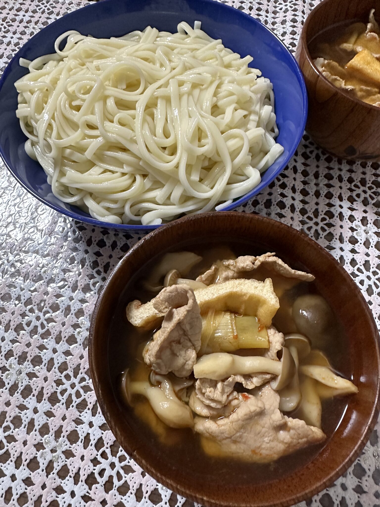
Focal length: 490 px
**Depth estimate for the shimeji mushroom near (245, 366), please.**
8.4 in.

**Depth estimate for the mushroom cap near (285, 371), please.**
8.4 in.

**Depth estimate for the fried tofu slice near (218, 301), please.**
8.6 in.

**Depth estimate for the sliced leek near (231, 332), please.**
8.6 in.

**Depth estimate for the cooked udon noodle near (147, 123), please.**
11.2 in.

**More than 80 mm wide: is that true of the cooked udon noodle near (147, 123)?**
Yes.

